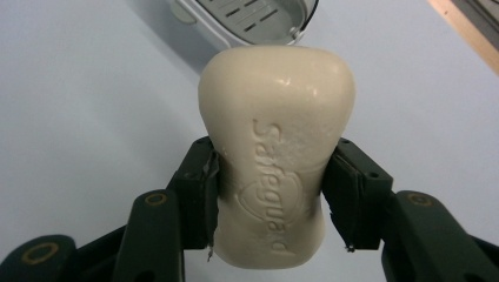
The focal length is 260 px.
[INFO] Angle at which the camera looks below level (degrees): 74 degrees
